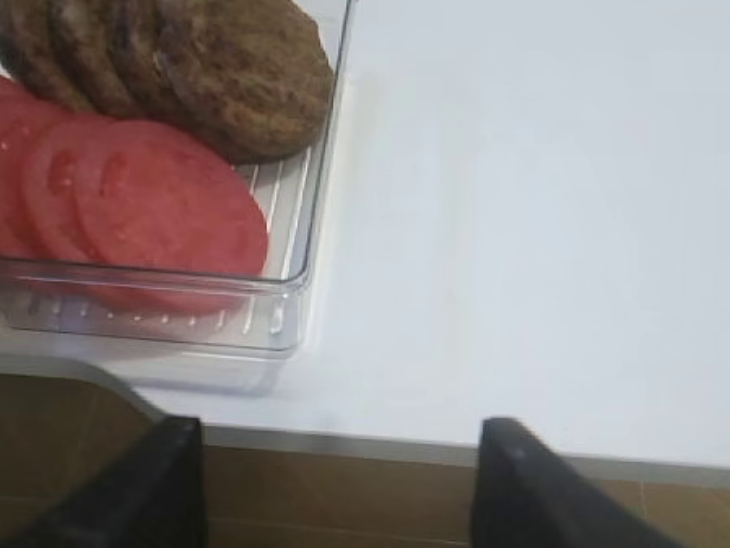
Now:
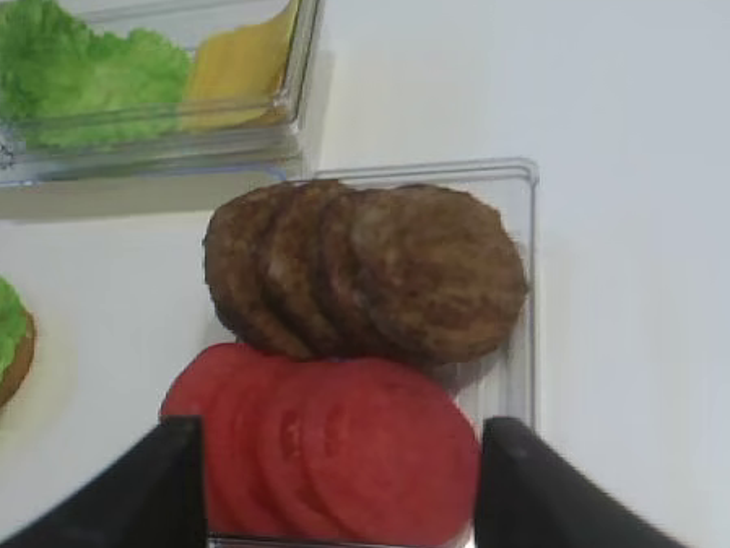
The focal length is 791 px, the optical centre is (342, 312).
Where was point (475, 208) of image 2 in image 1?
[293, 12]
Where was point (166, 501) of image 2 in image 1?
on the gripper
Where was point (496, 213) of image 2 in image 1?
[313, 24]
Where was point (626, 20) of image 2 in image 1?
out of view
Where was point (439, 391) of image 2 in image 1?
[234, 174]
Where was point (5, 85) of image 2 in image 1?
out of view
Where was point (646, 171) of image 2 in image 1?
[461, 29]
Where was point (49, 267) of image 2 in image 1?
out of view
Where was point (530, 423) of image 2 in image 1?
[318, 226]
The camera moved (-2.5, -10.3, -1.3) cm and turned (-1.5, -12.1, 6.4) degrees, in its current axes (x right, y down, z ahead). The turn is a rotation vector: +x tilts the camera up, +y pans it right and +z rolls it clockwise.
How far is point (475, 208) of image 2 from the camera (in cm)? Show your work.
In image 1: (293, 12)
Lens distortion: small
Without the rotation = (293, 12) rotated by (1.5, 12.1, -6.4) degrees = (426, -15)
Shift in y = -15 − 208 = -223 px
Pixels from centre = -15 − 312 = -327 px
Depth = (focal length × move down − pixels from centre × move ahead) ÷ shift = (791 × (-10.3) − (-327) × (-1.3)) ÷ (-223) = (-8147.3 − 425.1) ÷ (-223) = -8572.4 ÷ (-223) = 38.4 cm
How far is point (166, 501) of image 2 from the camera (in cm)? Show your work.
In image 1: it moves with the camera, so can't triangulate
Estimated depth ≈ 9.9 cm
